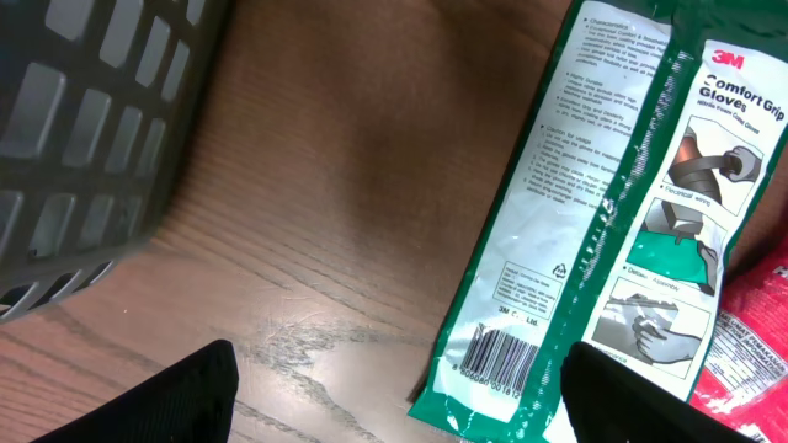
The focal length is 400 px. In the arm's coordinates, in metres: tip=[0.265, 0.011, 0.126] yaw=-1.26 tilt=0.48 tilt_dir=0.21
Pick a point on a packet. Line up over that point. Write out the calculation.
Packet: pixel (649, 147)
Where the gripper would land: (381, 285)
Error right in the image ≈ 0.143 m
Error up in the image ≈ 0.078 m
Image right, in the arm's axes = (cos(yaw), sin(yaw)) = (cos(-1.26), sin(-1.26)) = (0.306, -0.952)
Image up, in the arm's axes = (-sin(yaw), cos(yaw)) = (0.952, 0.306)
Move = error right × image right + error up × image up = 0.143 × (0.306, -0.952) + 0.078 × (0.952, 0.306) = (0.118, -0.112) m
Goal = tip + move = (0.265, 0.011) + (0.118, -0.112) = (0.383, -0.101) m
Distance to move = √(0.118² + (-0.112)²) = 0.163 m
Already lined up (within 0.02 m)? 0.163 ≥ 0.02, so no
